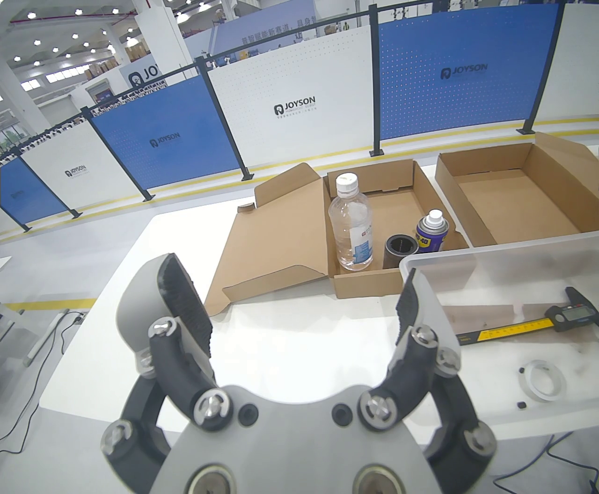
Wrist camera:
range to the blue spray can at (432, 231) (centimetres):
33.1
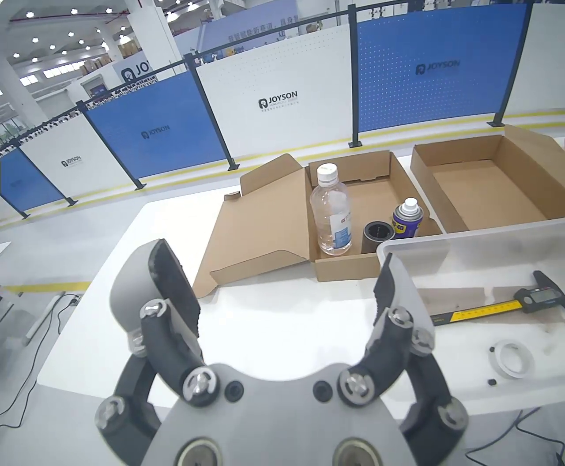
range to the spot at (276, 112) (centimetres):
222.8
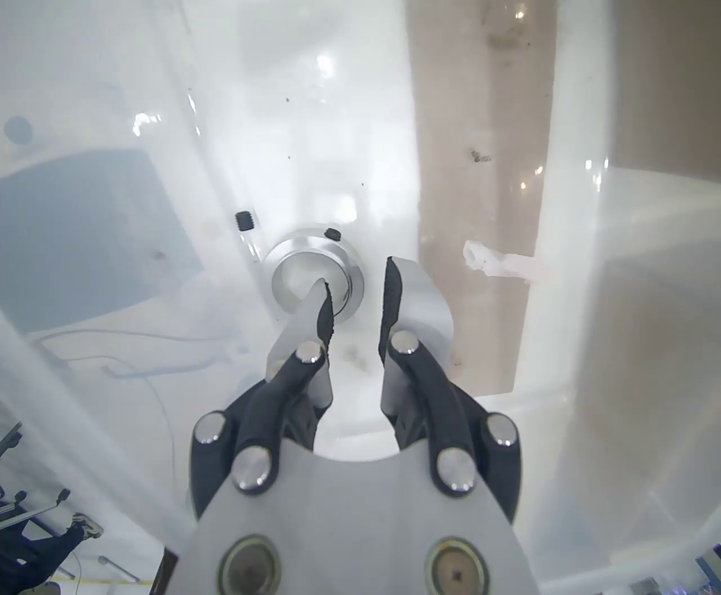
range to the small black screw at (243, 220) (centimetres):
12.2
